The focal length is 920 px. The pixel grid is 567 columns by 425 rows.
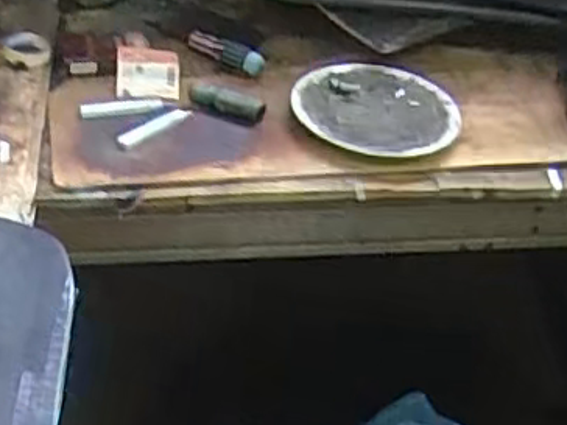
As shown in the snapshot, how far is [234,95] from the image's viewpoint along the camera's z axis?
0.931 m

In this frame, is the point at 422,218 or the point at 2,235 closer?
the point at 2,235

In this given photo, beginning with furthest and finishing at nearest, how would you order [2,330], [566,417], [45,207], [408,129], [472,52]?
1. [566,417]
2. [472,52]
3. [408,129]
4. [45,207]
5. [2,330]

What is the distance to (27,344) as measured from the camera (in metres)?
0.649

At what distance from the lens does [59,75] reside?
0.952 metres

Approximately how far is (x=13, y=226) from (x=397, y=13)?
49.8cm

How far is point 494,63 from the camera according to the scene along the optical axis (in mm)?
1045

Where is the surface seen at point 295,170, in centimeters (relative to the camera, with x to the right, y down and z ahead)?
(1.1, -4.0, 86.4)

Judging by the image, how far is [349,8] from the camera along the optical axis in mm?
1009

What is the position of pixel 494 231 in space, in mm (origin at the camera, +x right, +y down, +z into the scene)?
(211, 18, 927)

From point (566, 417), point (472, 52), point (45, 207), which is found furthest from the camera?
point (566, 417)

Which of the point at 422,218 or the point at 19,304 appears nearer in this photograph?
the point at 19,304

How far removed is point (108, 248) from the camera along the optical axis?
0.879m

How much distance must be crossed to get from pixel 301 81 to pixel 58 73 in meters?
0.256

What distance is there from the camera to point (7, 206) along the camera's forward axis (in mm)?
764

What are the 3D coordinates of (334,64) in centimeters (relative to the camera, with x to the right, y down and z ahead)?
(5.4, -15.8, 97.3)

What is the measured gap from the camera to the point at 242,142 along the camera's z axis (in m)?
0.895

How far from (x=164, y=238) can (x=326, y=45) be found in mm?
304

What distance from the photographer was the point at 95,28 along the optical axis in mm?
992

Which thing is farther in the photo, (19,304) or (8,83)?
(8,83)

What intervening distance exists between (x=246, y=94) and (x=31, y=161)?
0.237 metres

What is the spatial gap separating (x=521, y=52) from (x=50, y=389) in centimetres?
68.5

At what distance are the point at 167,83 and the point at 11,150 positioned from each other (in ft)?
0.602
